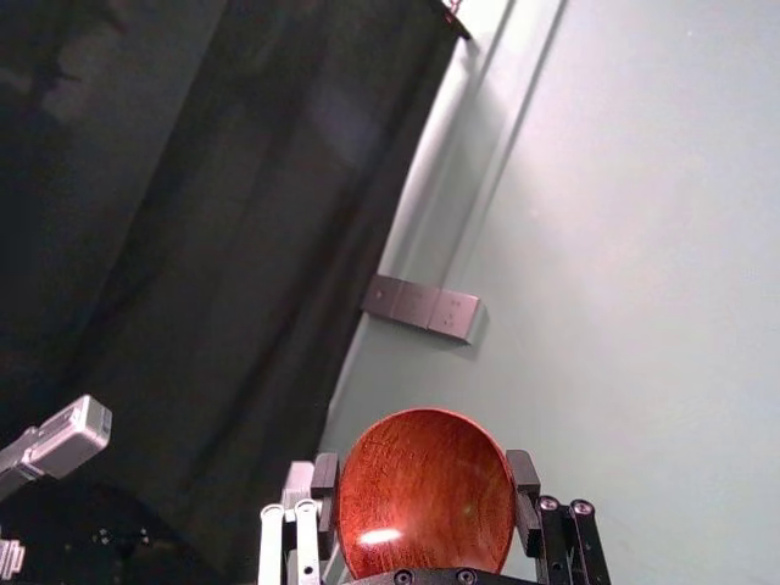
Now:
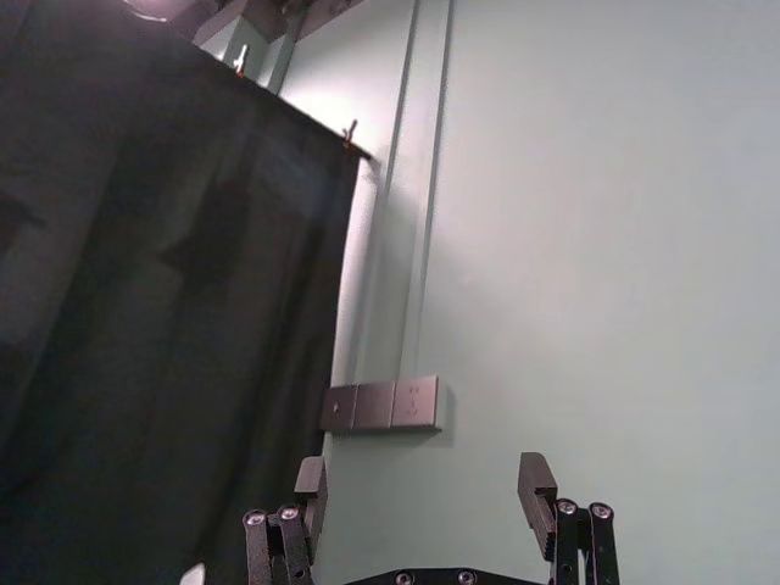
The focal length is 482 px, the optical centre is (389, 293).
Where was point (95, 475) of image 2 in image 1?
[174, 311]
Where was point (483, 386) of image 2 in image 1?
[517, 318]
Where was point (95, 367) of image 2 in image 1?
[182, 217]
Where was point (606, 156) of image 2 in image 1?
[719, 132]
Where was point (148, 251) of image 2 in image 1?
[240, 111]
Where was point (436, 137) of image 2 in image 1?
[549, 40]
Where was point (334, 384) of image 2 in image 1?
[381, 272]
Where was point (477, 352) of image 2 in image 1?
[521, 286]
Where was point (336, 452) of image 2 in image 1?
[371, 330]
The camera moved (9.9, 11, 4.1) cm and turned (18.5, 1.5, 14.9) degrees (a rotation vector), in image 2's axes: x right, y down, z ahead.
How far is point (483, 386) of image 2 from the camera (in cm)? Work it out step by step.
Match in image 1: (517, 318)
Lens distortion: small
With the camera's turn undone = (517, 318) rotated by (-18.5, -1.5, -14.9) degrees = (534, 444)
Shift in y = 444 - 386 = 58 px
Pixels from centre = 444 - 293 = 151 px
Depth = (focal length × move down - pixels from centre × move ahead) / shift = (482 × 11 - 151 × 4.1) / 58 = (5302 - 619.1) / 58 = 4682.9 / 58 = 80.7 cm
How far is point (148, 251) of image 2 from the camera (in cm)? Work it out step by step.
Match in image 1: (240, 111)
Lens distortion: small
With the camera's turn undone = (240, 111) rotated by (-18.5, -1.5, -14.9) degrees = (214, 315)
Shift in x = 214 - 148 = 66 px
Pixels from centre = 214 - 389 = -175 px
Depth = (focal length × move right - pixels from centre × move ahead) / shift = (482 × 9.9 - (-175) × 4.1) / 66 = (4771.8 - (-717.5)) / 66 = 5489.3 / 66 = 83.2 cm
